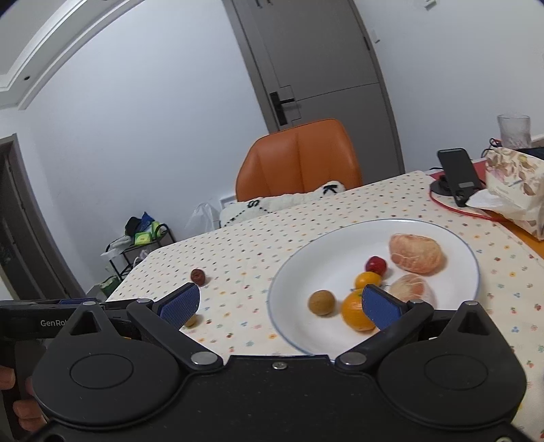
Since the peeled citrus won't move, the brown fruit at (321,302) must go to the right in the image to meet it.
The side of the image the stand at (457,175) must move toward to reach the brown fruit at (321,302) is the left.
Going from the peeled citrus at (416,253) to the red fruit at (376,264) in camera left/right, up/down and forward/back terms: 3.9 centimetres left, 1.2 centimetres down and 1.6 centimetres forward.
If the robot picked up the white plate at (306,265), it would carry it to the peeled citrus by moving it to the right in the frame.
For the stand at (457,175) versus the peeled citrus in the camera frame, the vertical direction is up.
